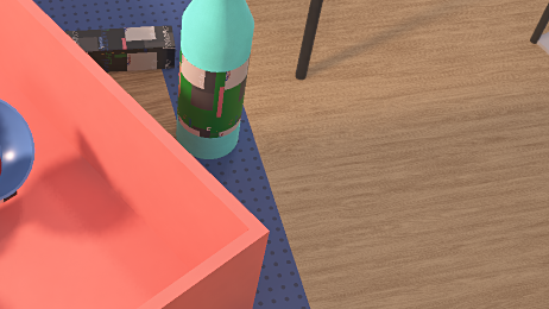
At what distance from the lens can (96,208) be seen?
3.187 ft

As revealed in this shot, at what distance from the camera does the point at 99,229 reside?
0.954 m

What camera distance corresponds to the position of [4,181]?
0.919m

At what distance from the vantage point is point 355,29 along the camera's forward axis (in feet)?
7.579

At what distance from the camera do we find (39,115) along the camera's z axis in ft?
3.424

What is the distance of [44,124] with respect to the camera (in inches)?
40.82

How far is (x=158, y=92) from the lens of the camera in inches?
43.08
